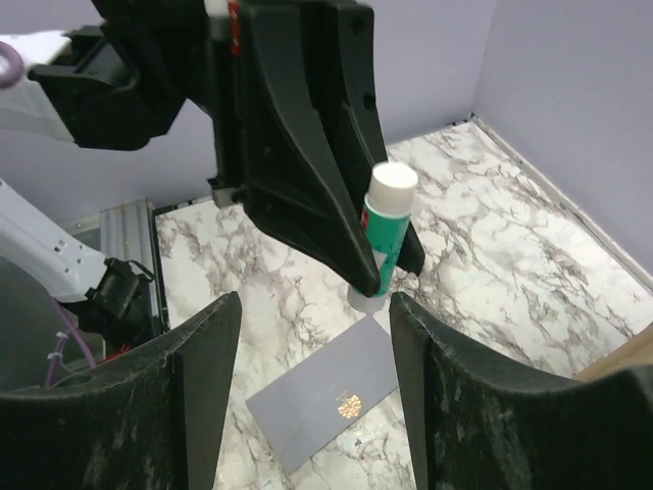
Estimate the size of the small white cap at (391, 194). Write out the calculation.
True size ≈ 2.1 cm
Opposite edges: (387, 215), (398, 163)
Size in pixels = √((398 - 387)² + (215 - 163)²) = 53 px
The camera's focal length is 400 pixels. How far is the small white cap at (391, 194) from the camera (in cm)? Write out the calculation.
Depth = focal length × true size / size in pixels = 400 × 2.1 / 53 = 15.8 cm
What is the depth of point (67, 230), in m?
0.769
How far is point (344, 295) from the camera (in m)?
0.641
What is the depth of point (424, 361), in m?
0.090
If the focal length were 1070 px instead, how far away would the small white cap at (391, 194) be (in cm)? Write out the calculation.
Depth = focal length × true size / size in pixels = 1070 × 2.1 / 53 = 42.4 cm
